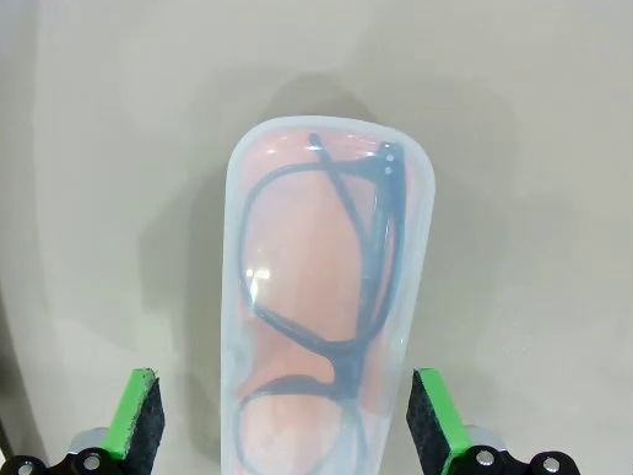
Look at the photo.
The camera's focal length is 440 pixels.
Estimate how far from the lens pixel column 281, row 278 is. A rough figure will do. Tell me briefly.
15 centimeters, roughly.
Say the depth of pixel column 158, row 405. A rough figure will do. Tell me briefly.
About 13 centimeters from the camera.
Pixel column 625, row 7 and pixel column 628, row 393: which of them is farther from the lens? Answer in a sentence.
It's pixel column 628, row 393.
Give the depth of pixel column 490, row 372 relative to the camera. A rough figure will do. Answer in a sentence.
The camera is 17 centimeters from pixel column 490, row 372.
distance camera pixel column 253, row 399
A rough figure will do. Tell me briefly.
16 centimeters.
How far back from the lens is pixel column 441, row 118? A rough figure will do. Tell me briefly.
About 15 centimeters from the camera.
